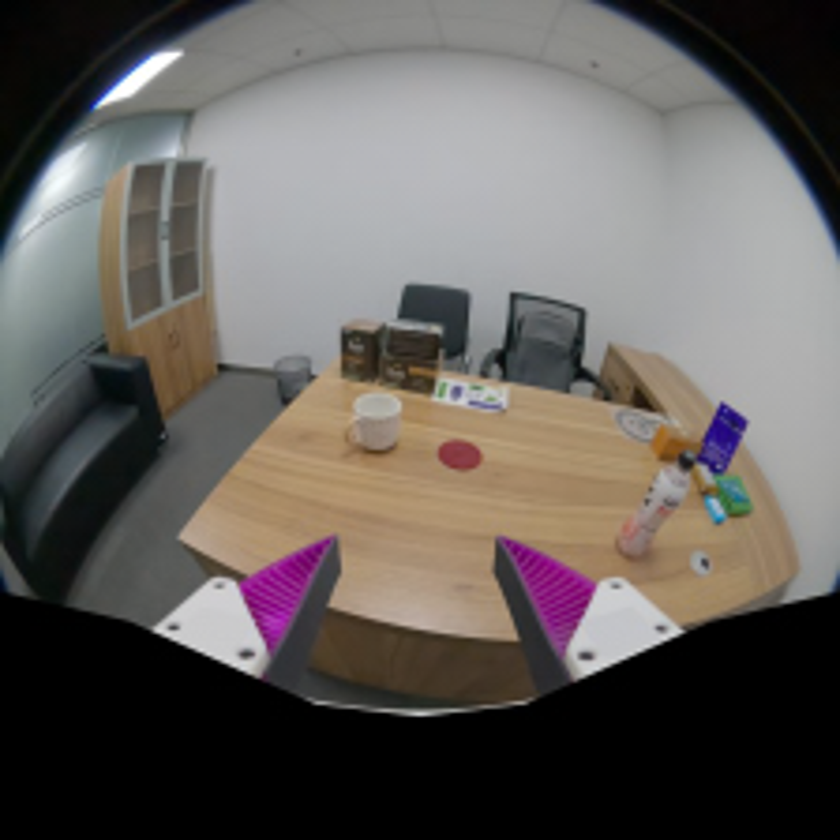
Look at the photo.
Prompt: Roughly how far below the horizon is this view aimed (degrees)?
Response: 33

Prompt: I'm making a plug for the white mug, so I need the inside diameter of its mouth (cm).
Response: 8.6

